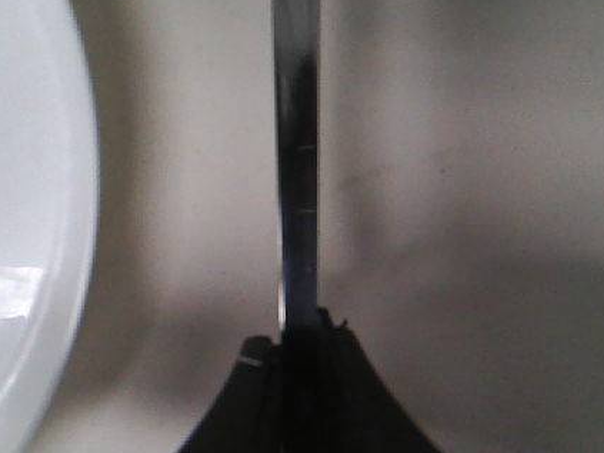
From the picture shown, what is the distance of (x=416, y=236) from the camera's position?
5.67 inches

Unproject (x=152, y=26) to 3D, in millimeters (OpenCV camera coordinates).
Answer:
(-31, -41, 143)

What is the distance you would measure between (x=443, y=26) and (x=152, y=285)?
8.0cm

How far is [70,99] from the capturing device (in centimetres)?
13.2

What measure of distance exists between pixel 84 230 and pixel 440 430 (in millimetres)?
82

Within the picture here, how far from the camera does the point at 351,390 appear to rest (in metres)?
0.093

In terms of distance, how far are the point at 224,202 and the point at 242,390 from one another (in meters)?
0.058

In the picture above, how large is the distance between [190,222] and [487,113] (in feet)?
0.211

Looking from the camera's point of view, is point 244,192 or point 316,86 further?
point 244,192

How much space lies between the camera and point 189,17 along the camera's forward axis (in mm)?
142

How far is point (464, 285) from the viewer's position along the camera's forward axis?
144mm

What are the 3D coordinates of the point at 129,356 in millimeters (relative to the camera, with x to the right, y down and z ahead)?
(-36, 27, 148)

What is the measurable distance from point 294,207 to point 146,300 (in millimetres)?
52

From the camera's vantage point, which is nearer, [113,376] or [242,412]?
[242,412]

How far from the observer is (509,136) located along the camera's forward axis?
0.464 feet

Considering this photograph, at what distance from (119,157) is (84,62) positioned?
0.89 inches

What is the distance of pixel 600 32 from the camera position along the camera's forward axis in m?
0.139

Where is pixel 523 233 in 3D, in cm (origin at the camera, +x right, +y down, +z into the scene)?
(4.4, 0.1, 14.3)

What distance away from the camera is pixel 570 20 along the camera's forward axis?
0.139 metres

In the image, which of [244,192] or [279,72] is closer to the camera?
[279,72]

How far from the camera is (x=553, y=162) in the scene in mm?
142
